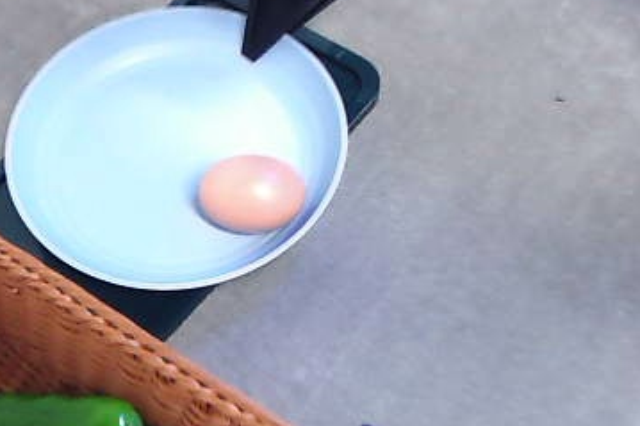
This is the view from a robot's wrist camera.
<question>Need depth of the egg from the camera. In millimeters, please.</question>
<answer>463mm.</answer>
<question>Quick check: width of the plate? In millimeters, please.</question>
<answer>206mm.</answer>
<question>Roughly how far is the egg at (248, 193) from the plate at (152, 97) in the actual scene? In millimeters, please.</question>
<answer>125mm.</answer>
<question>the egg, width
In millimeters, please.</question>
<answer>62mm.</answer>
<question>Give me the range from the camera to the plate. In millimeters, please.</question>
<answer>546mm.</answer>
